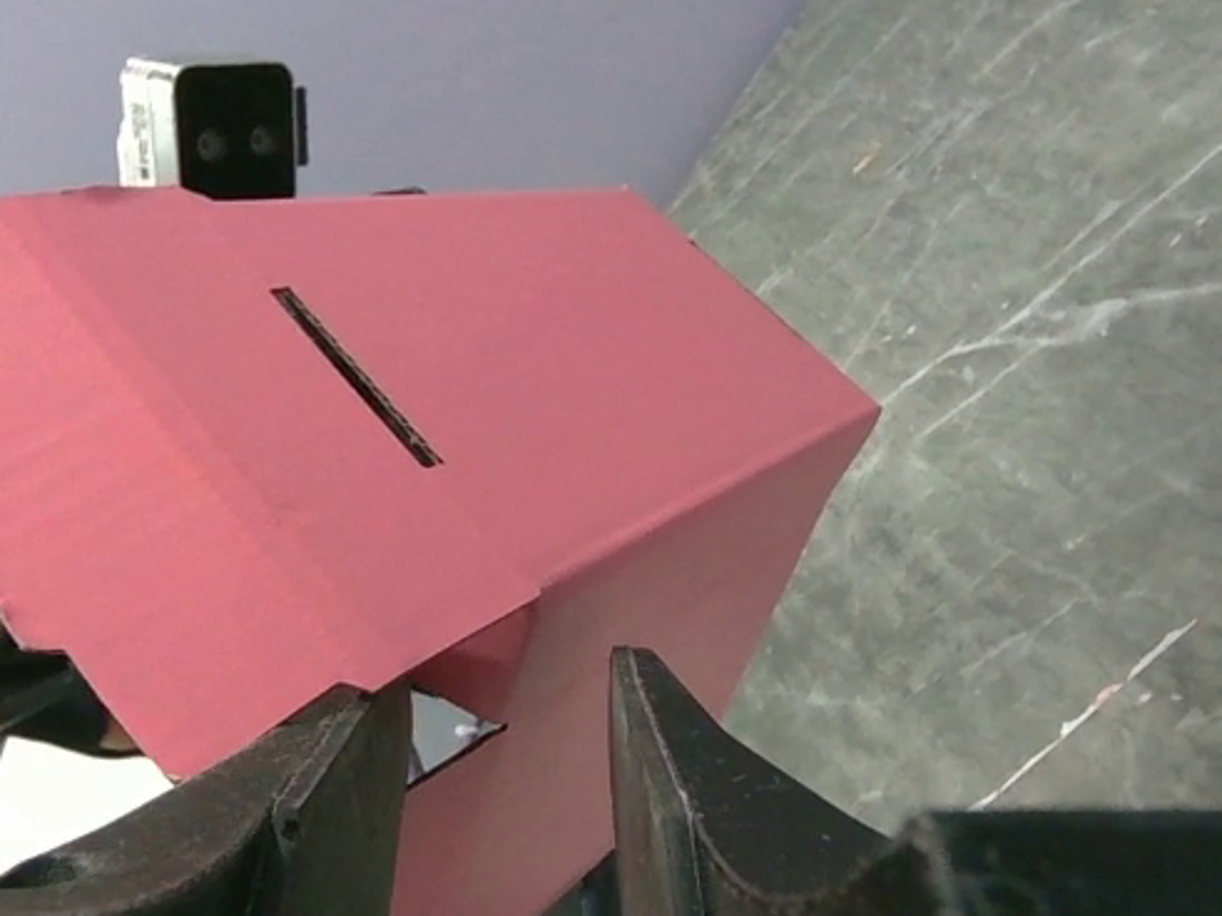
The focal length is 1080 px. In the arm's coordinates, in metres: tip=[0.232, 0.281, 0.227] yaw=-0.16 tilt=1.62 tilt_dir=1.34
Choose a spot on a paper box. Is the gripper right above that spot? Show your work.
Paper box: pixel (319, 441)
Where the gripper would land: (513, 665)
Offset right in the picture ≈ 0.000 m
Offset up in the picture ≈ 0.026 m
Picture right, in the arm's axes = (cos(yaw), sin(yaw)) = (cos(-0.16), sin(-0.16)) = (0.987, -0.159)
Picture up, in the arm's axes = (-sin(yaw), cos(yaw)) = (0.159, 0.987)
Move = offset right · picture right + offset up · picture up = 0.000 · (0.987, -0.159) + 0.026 · (0.159, 0.987) = (0.004, 0.026) m
New position = tip + move = (0.232, 0.281) + (0.004, 0.026) = (0.236, 0.307) m
Length of the move = √(0.004² + 0.026²) = 0.026 m
Lined up (within 0.02 m)? 0.026 ≥ 0.02, so no
